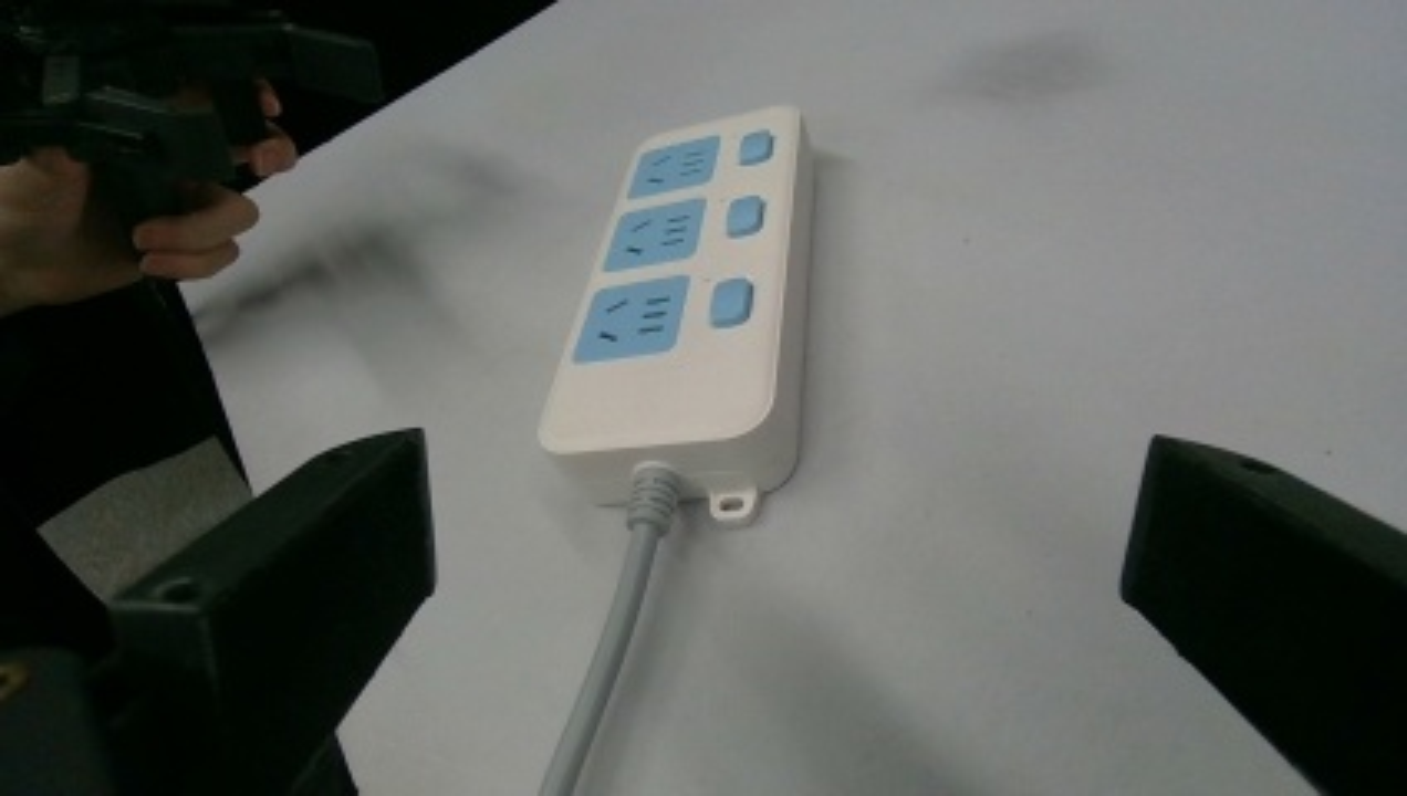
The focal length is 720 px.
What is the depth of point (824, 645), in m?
0.17
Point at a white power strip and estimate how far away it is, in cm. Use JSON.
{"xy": [675, 386], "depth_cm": 20.0}
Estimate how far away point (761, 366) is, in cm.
19.5
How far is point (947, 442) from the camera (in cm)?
19.5
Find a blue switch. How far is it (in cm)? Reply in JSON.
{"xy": [731, 310], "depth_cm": 21.0}
